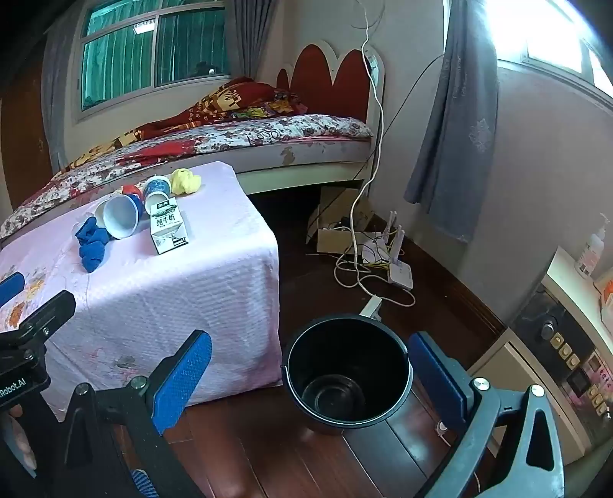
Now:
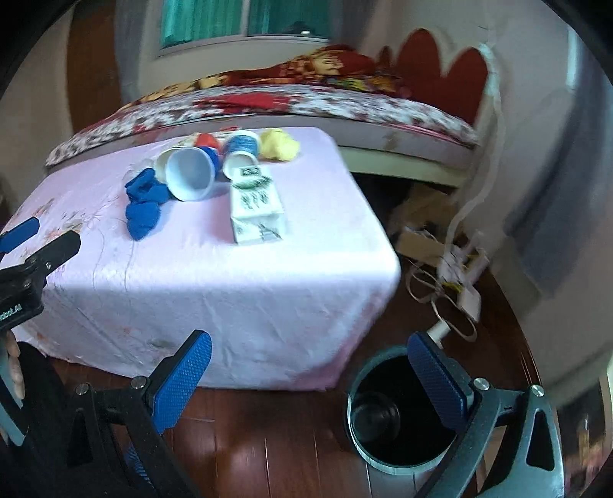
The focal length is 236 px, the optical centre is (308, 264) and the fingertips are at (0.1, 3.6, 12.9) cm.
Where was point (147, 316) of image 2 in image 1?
[106, 331]
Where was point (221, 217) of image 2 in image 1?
[147, 241]
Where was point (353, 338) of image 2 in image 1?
[275, 317]
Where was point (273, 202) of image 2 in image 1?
[177, 218]
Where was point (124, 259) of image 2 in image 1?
[83, 287]
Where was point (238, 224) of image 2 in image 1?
[157, 239]
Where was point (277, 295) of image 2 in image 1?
[192, 282]
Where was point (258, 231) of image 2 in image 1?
[172, 241]
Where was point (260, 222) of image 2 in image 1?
[171, 234]
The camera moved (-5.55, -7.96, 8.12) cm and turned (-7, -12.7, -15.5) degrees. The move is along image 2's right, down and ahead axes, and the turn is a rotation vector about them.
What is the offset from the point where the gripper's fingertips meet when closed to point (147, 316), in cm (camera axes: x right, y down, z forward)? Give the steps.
Match in image 1: (106, 331)
Lens distortion: too large to triangulate
Depth by eye ≈ 25.4 cm
Right of the camera ≈ -21.3 cm
Down from the camera ≈ 6.9 cm
From the fingertips = (right, down, depth) − fingertips = (-21.3, 6.9, 25.4) − (0.1, 3.6, 12.9) = (-21.4, 3.3, 12.5) cm
Is that point where the fingertips would close? no
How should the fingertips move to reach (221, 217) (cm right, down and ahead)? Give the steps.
Match in image 1: (147, 241)
Lens distortion: too large to triangulate
Depth by eye ≈ 28.7 cm
Right of the camera ≈ -11.2 cm
Down from the camera ≈ -6.1 cm
From the fingertips = (right, down, depth) − fingertips = (-11.2, -6.1, 28.7) − (0.1, 3.6, 12.9) = (-11.3, -9.7, 15.8) cm
Is that point where the fingertips would close? no
